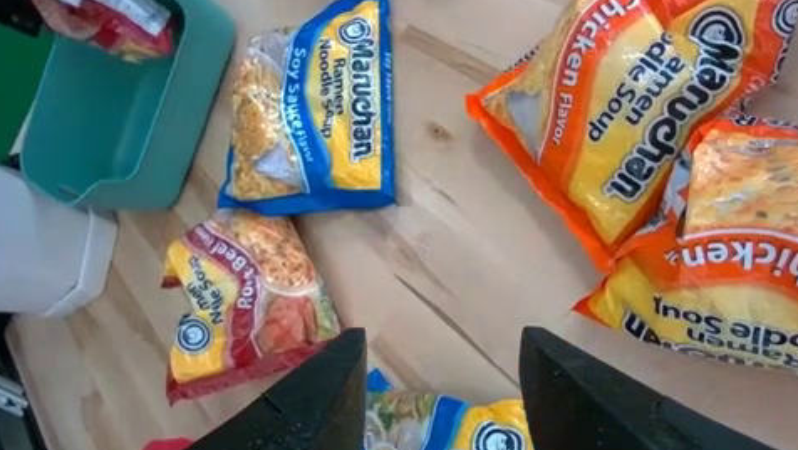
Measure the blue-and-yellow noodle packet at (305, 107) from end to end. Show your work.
Real size ≈ 12.6 cm
Edge pixels: (305, 24), (305, 212)
Apparent size = 212 - 24 = 188 px
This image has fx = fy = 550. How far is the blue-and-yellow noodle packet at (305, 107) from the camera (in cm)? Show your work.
Depth = focal length · real size / apparent size = 550 · 12.6 / 188 = 36.9 cm
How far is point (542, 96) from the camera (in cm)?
25.1
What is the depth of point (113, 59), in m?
0.501
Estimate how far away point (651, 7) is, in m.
0.218
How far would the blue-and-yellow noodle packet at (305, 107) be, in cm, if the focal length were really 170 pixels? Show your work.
Depth = focal length · real size / apparent size = 170 · 12.6 / 188 = 11.4 cm
